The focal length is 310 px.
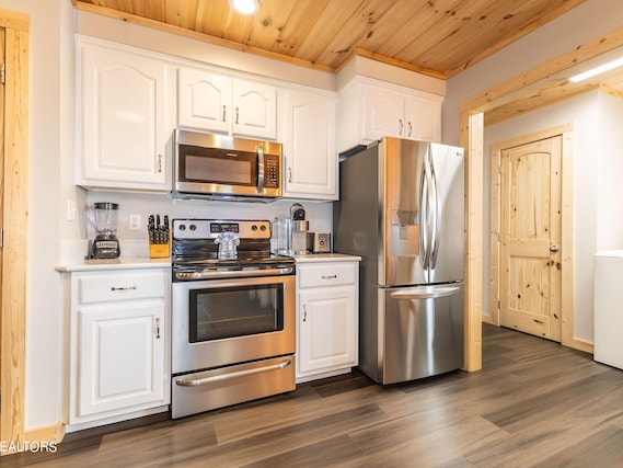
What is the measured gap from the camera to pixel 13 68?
1.57 m

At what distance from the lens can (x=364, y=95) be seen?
8.24ft

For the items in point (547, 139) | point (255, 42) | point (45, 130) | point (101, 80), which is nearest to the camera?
point (45, 130)

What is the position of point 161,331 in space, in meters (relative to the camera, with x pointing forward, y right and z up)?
(1.83, -0.88, -0.57)

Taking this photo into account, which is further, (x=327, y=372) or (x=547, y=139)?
(x=547, y=139)

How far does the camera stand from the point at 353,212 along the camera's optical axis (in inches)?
102

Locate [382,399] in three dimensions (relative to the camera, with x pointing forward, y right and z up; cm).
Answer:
(210, 48, -111)

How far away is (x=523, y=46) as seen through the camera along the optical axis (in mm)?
2241

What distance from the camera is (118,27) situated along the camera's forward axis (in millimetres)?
2005

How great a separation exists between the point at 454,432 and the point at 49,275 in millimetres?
2347

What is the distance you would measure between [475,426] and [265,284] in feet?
4.88

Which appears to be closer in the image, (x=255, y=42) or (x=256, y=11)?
(x=256, y=11)

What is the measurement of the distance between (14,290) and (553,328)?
4415 millimetres

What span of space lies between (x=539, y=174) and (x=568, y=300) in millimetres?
1350

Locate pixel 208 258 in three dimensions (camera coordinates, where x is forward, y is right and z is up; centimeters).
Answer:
(236, -78, -18)

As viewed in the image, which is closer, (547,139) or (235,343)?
(235,343)

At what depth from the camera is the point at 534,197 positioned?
11.4 ft

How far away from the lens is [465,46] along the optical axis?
245cm

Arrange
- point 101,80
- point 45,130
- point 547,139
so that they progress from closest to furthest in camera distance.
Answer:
point 45,130 < point 101,80 < point 547,139

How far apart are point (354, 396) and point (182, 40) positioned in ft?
8.95

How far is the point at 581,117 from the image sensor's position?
10.3 feet

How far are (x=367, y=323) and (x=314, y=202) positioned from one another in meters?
1.16

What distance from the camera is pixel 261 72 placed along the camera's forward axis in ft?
7.94
